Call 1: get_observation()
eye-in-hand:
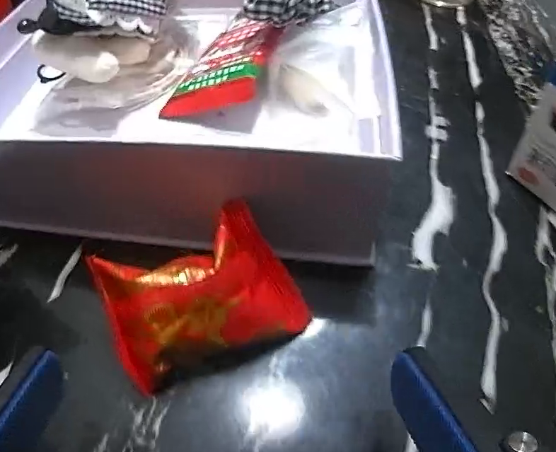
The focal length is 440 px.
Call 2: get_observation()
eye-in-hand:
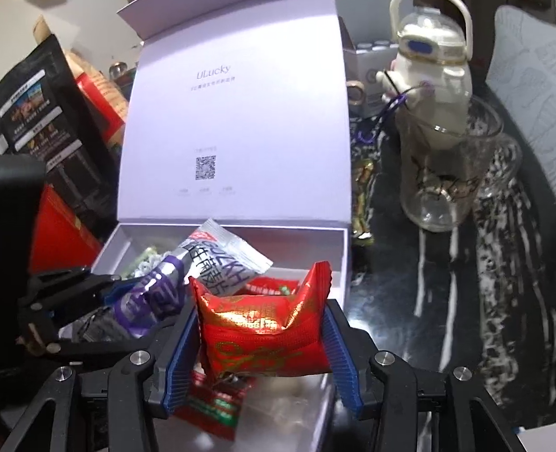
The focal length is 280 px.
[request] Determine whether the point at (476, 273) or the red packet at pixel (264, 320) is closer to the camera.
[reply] red packet at pixel (264, 320)
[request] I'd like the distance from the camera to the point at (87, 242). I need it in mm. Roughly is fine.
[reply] 267
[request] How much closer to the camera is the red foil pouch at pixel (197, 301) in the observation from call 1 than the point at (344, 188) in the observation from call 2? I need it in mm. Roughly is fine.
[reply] 49
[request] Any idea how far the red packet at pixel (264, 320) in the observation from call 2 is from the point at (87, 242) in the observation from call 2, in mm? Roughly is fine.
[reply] 281
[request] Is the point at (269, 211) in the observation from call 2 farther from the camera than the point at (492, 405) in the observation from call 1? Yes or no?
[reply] yes
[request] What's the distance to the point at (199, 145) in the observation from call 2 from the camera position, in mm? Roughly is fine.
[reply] 213
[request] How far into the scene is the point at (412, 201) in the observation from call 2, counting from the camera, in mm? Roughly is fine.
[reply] 223
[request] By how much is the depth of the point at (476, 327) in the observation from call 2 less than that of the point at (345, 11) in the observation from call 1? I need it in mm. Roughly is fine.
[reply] 55
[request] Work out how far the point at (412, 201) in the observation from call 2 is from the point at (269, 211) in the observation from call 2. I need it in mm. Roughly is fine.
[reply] 129
